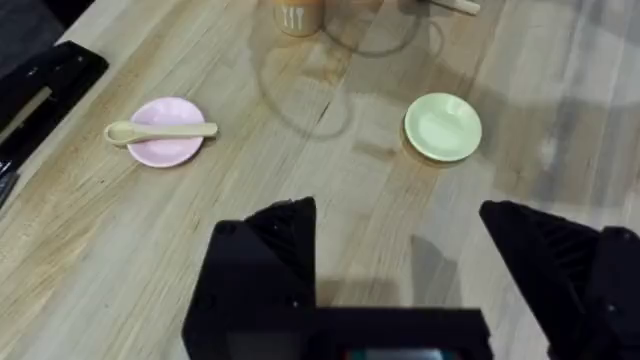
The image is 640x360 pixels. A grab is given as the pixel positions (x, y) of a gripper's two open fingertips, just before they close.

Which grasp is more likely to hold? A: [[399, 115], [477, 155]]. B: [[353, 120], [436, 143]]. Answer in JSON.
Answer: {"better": "A", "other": "slips"}

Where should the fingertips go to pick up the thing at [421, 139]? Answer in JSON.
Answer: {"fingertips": [[403, 108], [477, 153]]}

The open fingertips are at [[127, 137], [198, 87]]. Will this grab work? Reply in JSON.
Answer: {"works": false, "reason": "finger_hits_object"}

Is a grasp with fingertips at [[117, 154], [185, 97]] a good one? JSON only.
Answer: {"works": true}

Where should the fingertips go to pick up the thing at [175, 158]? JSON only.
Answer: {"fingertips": [[129, 159], [205, 110]]}

